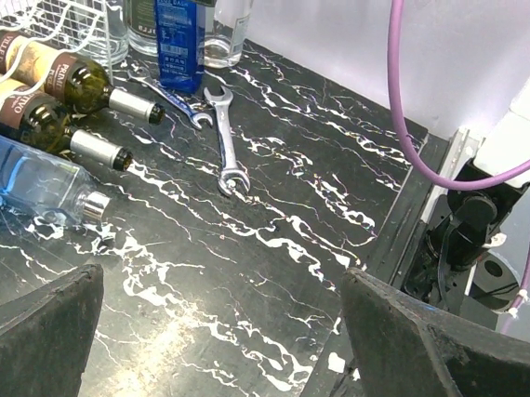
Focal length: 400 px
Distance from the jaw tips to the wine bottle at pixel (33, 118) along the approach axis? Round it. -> 31 centimeters
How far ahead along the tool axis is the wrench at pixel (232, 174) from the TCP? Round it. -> 32 centimeters
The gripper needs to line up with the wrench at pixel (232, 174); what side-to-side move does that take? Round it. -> right by 1 centimeter
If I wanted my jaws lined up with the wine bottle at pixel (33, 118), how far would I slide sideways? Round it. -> left by 22 centimeters
